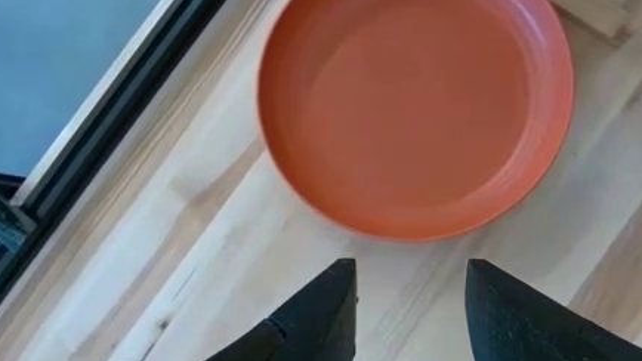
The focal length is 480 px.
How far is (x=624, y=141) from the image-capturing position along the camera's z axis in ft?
0.95

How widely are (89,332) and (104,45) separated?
126.6cm

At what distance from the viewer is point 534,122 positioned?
291 mm

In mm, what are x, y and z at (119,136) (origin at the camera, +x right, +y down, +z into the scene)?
(-149, -32, 374)

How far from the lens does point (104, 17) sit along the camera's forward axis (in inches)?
57.15

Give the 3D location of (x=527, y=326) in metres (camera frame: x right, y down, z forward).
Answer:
(0.032, 0.022, 0.070)

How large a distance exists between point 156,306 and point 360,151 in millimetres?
182

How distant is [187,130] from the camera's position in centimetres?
36.5

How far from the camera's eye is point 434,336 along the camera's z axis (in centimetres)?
30.0

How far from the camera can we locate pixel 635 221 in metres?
0.28

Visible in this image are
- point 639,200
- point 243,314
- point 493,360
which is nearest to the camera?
point 493,360

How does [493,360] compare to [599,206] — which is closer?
[493,360]

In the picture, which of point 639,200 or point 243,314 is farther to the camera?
point 243,314

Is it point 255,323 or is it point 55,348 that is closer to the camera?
point 255,323

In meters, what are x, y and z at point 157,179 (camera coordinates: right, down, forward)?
(-0.118, 0.000, 0.364)

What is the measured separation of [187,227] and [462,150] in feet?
0.66

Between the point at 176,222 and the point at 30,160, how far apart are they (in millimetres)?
1299

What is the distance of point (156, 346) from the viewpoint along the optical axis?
0.34m

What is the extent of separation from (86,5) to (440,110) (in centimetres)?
145.4

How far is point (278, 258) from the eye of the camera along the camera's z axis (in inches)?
13.13

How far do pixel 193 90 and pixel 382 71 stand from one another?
5.61 inches

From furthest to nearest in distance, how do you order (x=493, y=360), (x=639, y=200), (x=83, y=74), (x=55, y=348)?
(x=83, y=74) > (x=55, y=348) > (x=639, y=200) > (x=493, y=360)

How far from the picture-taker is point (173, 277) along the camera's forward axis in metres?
0.35
